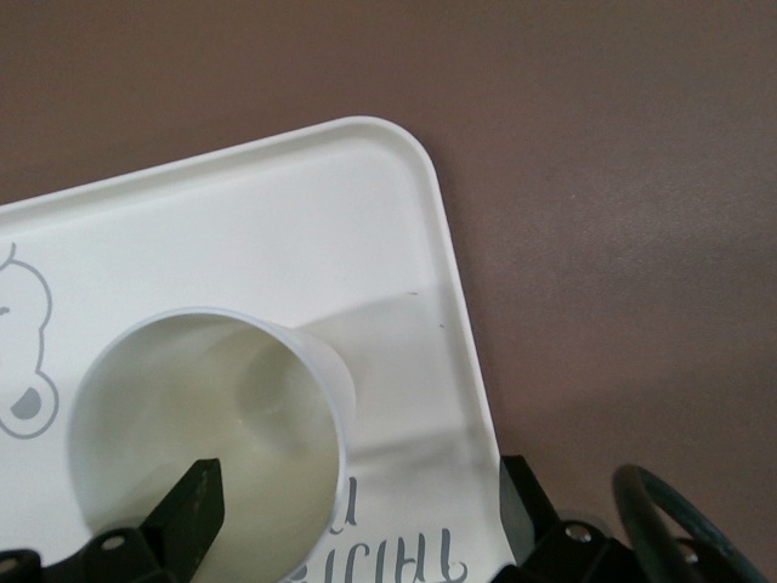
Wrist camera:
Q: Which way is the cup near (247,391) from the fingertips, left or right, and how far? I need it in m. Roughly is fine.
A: Left: 0.05 m.
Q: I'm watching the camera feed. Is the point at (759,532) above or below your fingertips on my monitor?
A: Below.
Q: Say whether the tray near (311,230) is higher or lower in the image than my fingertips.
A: Higher.
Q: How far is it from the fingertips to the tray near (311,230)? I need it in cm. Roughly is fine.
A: 10 cm.
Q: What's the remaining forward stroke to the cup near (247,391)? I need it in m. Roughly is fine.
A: 0.04 m.
